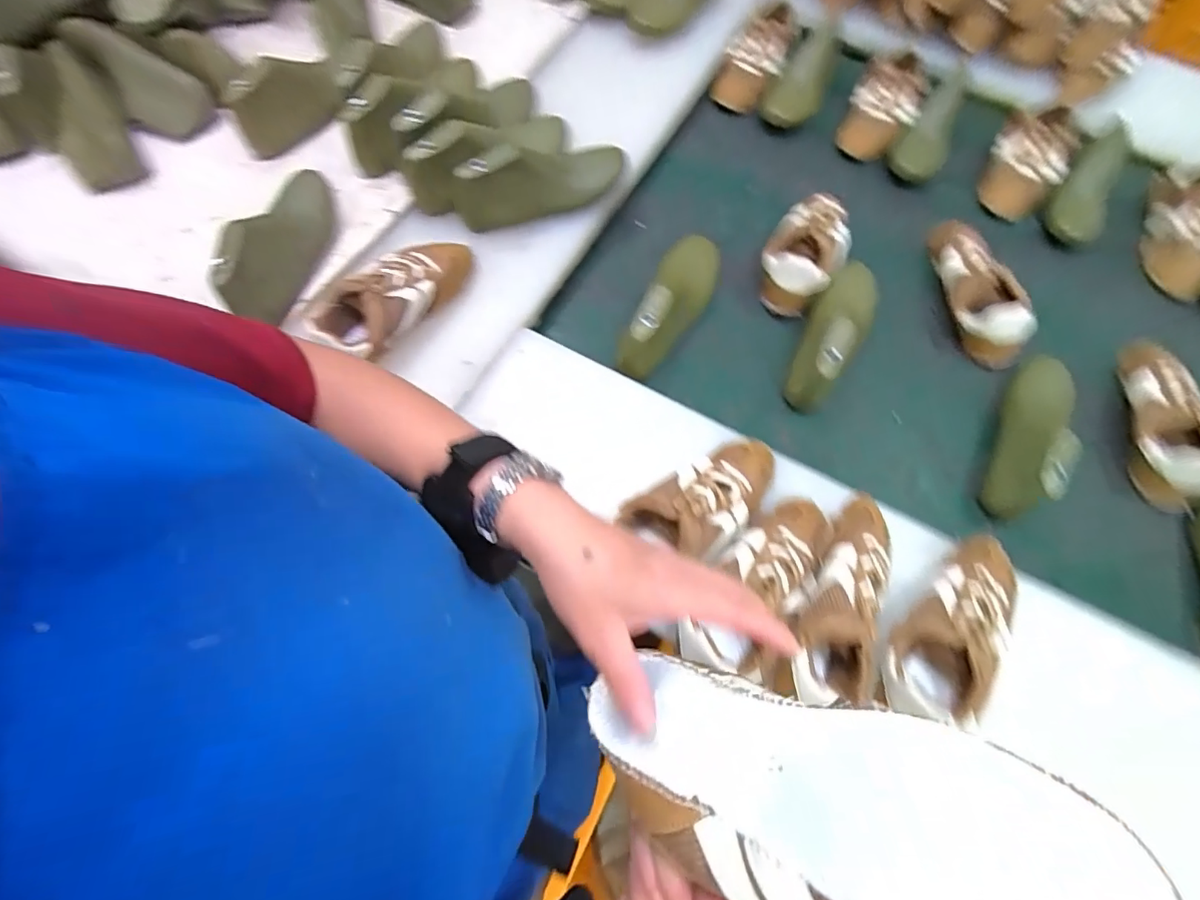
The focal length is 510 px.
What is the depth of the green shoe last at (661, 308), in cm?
66.4
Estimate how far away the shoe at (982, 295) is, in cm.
72.0
